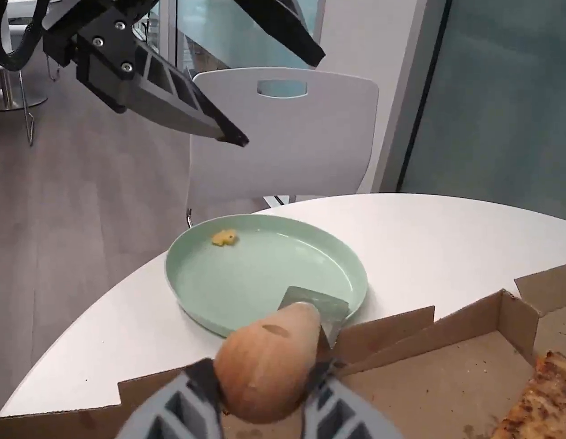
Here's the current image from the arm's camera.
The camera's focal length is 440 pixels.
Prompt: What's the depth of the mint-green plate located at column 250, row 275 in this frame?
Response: 41.2 cm

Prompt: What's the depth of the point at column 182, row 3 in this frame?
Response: 373.8 cm

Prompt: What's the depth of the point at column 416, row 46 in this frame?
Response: 109.2 cm

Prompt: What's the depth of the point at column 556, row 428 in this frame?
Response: 27.9 cm

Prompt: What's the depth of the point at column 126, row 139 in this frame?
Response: 272.6 cm

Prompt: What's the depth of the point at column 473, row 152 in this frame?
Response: 106.7 cm

